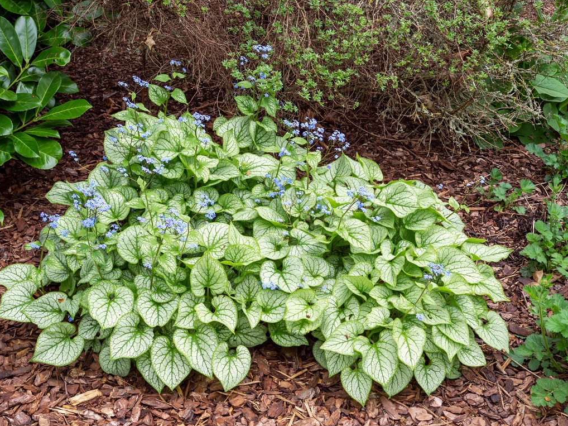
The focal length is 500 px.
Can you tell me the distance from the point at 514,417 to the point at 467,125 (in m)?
2.18

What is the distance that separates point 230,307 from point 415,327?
3.07 ft

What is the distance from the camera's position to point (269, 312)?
2.59 metres

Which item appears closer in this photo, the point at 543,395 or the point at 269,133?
the point at 543,395

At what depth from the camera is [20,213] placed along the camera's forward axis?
133 inches

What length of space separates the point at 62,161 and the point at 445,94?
2.97m

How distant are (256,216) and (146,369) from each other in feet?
3.38

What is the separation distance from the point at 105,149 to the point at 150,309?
3.93ft

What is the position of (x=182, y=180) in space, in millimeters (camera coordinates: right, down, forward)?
(-631, -204, 3100)

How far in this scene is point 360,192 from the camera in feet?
8.90

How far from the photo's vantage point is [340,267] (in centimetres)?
295

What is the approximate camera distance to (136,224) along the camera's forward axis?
275 cm

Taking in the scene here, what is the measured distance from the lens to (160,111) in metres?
3.69

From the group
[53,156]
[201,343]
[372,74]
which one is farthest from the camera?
[372,74]

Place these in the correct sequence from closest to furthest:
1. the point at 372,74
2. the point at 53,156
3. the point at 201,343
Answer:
the point at 201,343
the point at 53,156
the point at 372,74

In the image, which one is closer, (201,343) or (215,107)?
(201,343)

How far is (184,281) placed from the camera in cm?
267

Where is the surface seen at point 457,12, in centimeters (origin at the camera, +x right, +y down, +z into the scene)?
(119, -138, 353)

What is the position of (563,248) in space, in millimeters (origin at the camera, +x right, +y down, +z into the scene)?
(1813, 233, 3322)

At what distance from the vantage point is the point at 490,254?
295cm

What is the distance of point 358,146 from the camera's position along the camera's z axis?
13.5 feet

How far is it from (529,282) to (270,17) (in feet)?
8.11

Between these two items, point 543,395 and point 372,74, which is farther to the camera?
point 372,74
